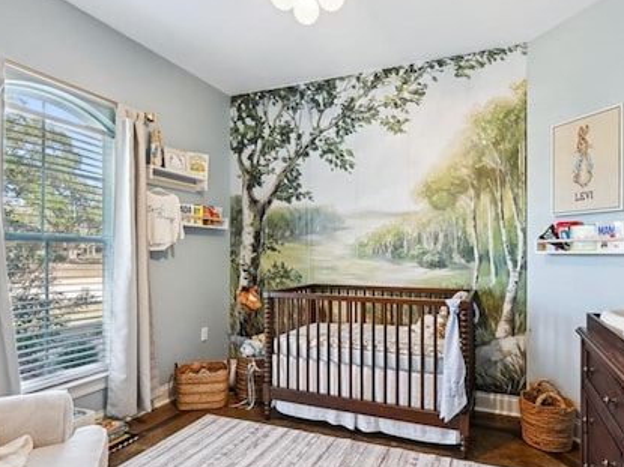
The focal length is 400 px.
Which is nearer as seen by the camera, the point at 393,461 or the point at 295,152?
the point at 393,461

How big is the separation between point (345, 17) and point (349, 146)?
107cm

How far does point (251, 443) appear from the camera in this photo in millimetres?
2428

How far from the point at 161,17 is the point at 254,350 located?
2412 mm

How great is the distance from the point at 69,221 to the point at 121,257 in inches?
14.3

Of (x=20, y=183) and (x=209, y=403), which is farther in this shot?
(x=209, y=403)

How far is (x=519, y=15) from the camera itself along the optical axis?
2440 mm

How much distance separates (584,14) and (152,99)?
2.96 meters

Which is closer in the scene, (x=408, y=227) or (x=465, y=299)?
(x=465, y=299)

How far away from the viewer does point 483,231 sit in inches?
113

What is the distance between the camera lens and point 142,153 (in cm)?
286

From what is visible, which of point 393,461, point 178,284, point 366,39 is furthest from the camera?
point 178,284

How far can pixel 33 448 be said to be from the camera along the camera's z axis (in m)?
1.56

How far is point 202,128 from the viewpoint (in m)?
3.62

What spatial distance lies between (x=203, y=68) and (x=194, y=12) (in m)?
0.81

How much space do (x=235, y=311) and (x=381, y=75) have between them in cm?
249

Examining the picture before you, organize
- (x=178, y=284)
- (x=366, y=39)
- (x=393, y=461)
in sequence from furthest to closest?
(x=178, y=284)
(x=366, y=39)
(x=393, y=461)

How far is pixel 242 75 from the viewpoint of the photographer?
3.49m

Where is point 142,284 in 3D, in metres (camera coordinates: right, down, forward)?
(-1.14, 0.35, 2.80)

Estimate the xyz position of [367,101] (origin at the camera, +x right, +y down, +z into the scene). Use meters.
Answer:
(0.48, -1.09, 3.34)

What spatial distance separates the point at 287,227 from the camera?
3666 millimetres

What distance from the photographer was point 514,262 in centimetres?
274

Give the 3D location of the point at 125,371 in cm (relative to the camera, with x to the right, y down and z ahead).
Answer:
(-122, 92, 270)
